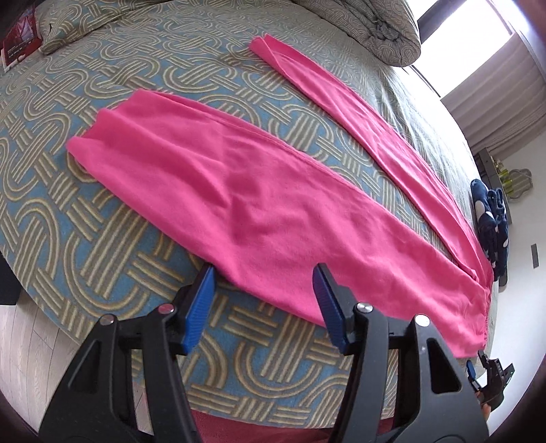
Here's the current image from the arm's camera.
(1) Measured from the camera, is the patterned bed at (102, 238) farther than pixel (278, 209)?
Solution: No
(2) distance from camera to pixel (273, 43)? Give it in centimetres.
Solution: 23.3
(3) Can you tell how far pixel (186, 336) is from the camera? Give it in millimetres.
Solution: 66
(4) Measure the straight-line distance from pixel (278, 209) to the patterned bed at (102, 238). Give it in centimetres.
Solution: 11.4
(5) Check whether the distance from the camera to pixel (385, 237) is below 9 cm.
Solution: No
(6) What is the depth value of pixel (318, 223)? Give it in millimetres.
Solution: 148
